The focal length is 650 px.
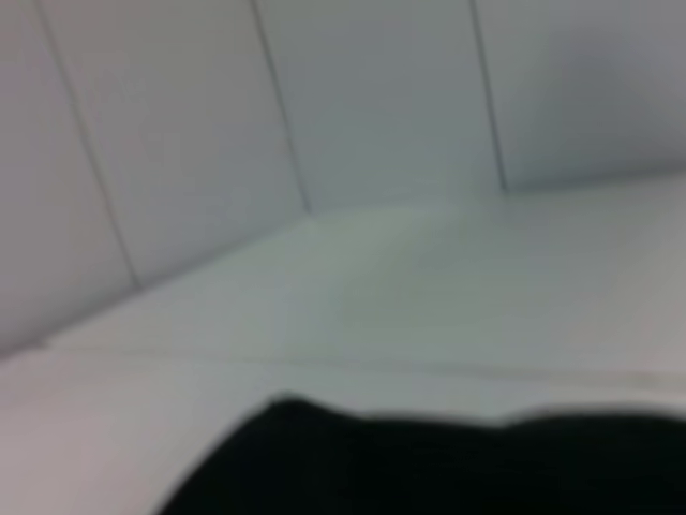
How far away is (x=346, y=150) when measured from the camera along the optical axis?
1.17m

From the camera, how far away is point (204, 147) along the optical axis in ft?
3.62

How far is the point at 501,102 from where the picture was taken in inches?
39.00

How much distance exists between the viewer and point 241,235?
1.17 metres

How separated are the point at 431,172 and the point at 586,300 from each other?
603 mm

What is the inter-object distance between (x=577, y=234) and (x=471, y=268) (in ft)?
0.41

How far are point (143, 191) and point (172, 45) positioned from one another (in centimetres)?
24.3

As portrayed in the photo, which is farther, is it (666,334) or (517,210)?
(517,210)

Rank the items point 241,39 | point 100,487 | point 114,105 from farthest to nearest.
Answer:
point 241,39, point 114,105, point 100,487

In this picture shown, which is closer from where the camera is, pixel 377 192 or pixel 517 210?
pixel 517 210

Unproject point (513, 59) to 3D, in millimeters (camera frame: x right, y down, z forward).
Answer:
(241, -293, 958)

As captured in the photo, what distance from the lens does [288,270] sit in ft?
2.75

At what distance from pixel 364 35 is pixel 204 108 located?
29.5 centimetres

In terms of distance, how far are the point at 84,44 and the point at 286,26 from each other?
0.35 meters

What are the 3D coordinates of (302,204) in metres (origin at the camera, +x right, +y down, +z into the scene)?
(-0.092, -0.109, 1.281)

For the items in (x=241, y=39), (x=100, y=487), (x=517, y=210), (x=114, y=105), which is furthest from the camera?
(x=241, y=39)

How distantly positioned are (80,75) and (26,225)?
231mm

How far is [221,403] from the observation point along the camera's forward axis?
0.50 metres

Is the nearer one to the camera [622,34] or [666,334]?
[666,334]

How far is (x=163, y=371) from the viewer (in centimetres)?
59.6

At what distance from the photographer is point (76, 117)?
936 millimetres

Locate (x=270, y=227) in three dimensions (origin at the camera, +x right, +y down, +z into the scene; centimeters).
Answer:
(-14.3, -5.8, 117.8)

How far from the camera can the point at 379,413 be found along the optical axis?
427 mm
